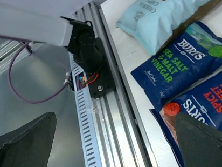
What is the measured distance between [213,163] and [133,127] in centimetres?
35.7

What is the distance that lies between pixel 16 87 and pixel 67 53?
22.7cm

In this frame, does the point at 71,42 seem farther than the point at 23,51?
No

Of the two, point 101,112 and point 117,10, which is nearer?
point 101,112

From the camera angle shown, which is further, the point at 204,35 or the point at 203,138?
the point at 204,35

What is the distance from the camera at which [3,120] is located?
692mm

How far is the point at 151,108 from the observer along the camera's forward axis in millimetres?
441

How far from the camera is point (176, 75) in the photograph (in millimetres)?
409

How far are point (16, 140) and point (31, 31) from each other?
359mm

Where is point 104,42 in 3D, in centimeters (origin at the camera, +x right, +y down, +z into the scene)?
(-1.9, -11.8, 62.0)

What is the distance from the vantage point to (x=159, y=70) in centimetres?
44.1

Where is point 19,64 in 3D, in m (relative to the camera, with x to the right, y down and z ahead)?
(-0.354, -0.074, 0.822)

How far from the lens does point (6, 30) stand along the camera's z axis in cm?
38.3

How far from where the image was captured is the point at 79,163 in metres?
0.464

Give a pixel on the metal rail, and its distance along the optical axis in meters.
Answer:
[109, 135], 0.462 meters

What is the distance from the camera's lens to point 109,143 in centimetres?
44.9

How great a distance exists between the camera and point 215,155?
87 millimetres

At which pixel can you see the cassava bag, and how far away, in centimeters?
(174, 2), 44.9 centimeters

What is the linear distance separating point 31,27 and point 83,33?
11.2 cm
